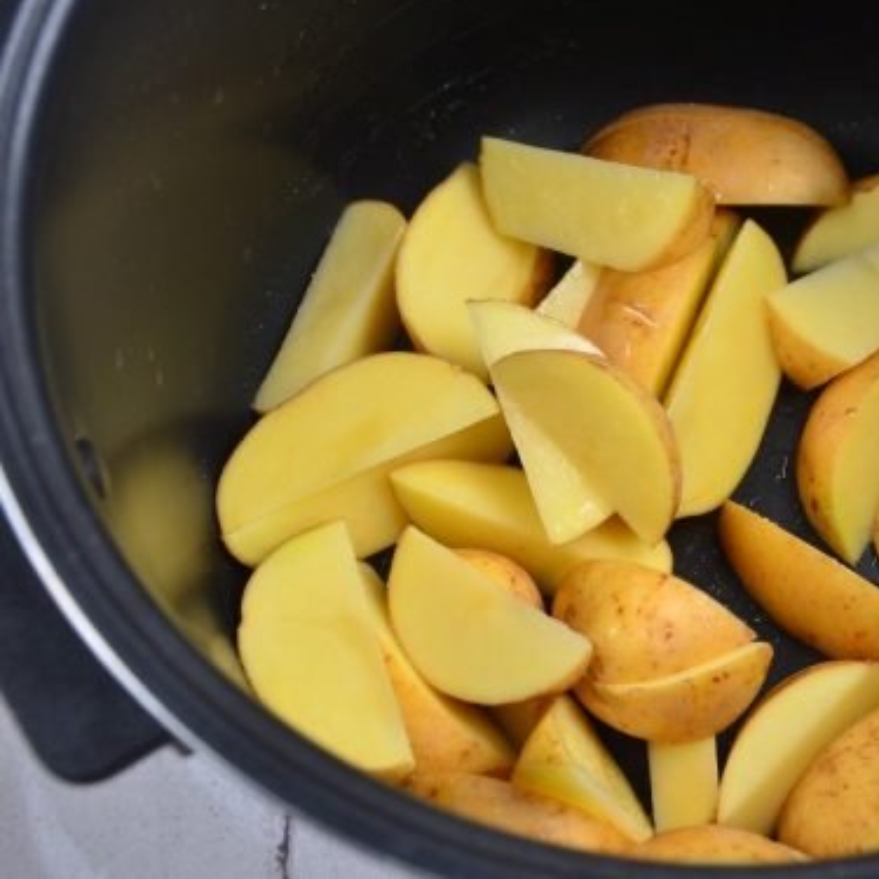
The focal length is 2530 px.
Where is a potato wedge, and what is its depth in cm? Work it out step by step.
Position in the image: (727, 376)
Opposite edges: (699, 514), (758, 226)
Span in the image = √((758 - 699)² + (514 - 226)²) = 294 px
Physical span ≈ 6.8 cm
Distance from the camera = focal length × physical span / span in the image = 2530 × 6.8 / 294 = 58.5 cm
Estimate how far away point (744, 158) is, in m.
0.598
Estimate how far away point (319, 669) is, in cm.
52.7
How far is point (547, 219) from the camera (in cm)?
58.8
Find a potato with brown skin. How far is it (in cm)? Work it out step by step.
Position in the image: (727, 153)
Opposite edges: (598, 130), (845, 176)
Span in the image = √((845 - 598)² + (176 - 130)²) = 251 px
Physical span ≈ 6.0 cm
Distance from the camera = focal length × physical span / span in the image = 2530 × 6.0 / 251 = 60.5 cm
